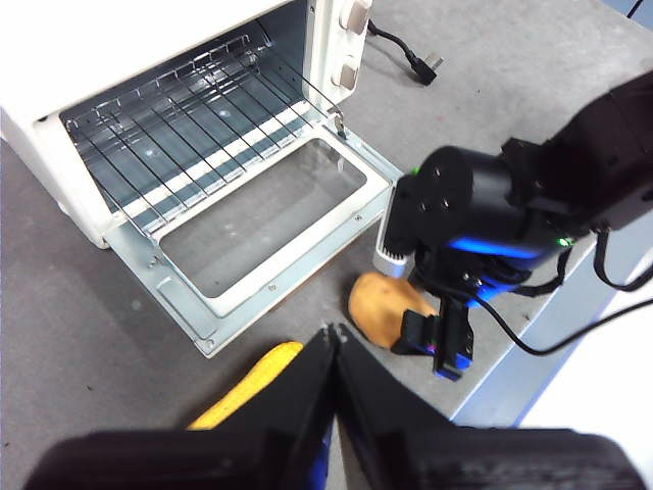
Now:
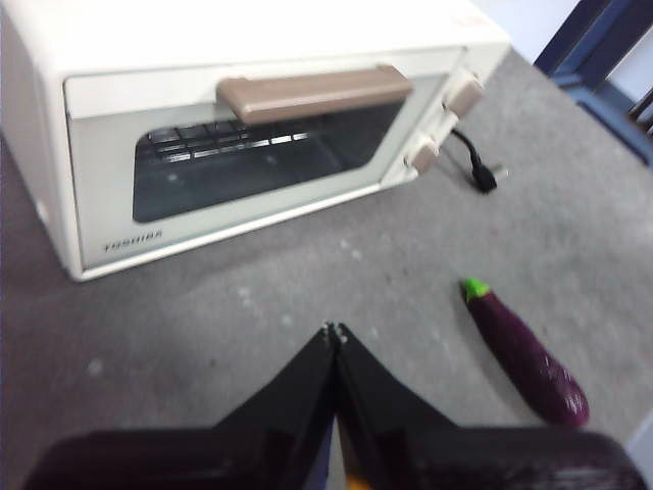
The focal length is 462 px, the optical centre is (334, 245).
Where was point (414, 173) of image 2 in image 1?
[347, 90]
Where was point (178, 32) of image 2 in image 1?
[93, 61]
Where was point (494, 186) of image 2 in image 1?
[434, 75]
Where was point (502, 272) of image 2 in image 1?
hidden
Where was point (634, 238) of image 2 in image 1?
[584, 83]
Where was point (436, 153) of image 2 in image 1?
[357, 68]
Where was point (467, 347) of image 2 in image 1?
hidden
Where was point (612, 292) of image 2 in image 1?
hidden
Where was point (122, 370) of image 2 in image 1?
[154, 300]
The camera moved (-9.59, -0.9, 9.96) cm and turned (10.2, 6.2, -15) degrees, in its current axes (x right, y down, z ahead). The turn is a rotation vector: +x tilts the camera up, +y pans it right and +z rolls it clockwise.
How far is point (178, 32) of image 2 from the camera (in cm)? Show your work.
Match in image 1: (93, 61)
Lens distortion: small
Without the rotation = (93, 61) rotated by (-10.2, -6.2, 15) degrees = (91, 82)
Disparity in x = 91 − 178 = -87 px
Pixels from centre = 91 − 334 = -243 px
Depth = (focal length × move right − pixels from centre × move ahead) ÷ disparity = (462 × (-9.59) − (-243) × 9.96) ÷ (-87) = (-4430.58 − (-2420.28)) ÷ (-87) = -2010.3 ÷ (-87) = 23.1 cm
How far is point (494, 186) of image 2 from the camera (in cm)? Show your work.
Match in image 1: (434, 75)
Lens distortion: small
Without the rotation = (434, 75) rotated by (-10.2, -6.2, 15) degrees = (408, 188)
Disparity in x = 408 − 494 = -86 px
Pixels from centre = 408 − 334 = 74 px
Depth = (focal length × move right − pixels from centre × move ahead) ÷ disparity = (462 × (-9.59) − 74 × 9.96) ÷ (-86) = (-4430.58 − 737.04) ÷ (-86) = -5167.62 ÷ (-86) = 60.1 cm
